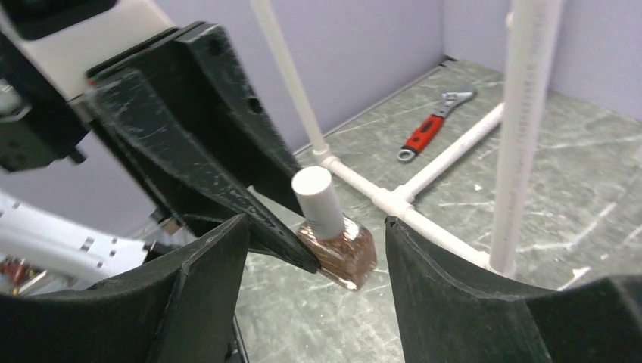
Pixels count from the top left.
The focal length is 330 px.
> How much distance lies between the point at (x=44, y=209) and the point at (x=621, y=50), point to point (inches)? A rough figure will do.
41 in
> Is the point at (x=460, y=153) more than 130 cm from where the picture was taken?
No
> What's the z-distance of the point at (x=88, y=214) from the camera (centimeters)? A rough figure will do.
67 cm
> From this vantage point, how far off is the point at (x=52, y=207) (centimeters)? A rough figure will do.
63 cm
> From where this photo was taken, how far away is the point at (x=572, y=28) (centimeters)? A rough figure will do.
54 cm
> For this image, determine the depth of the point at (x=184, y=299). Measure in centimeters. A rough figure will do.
8 cm
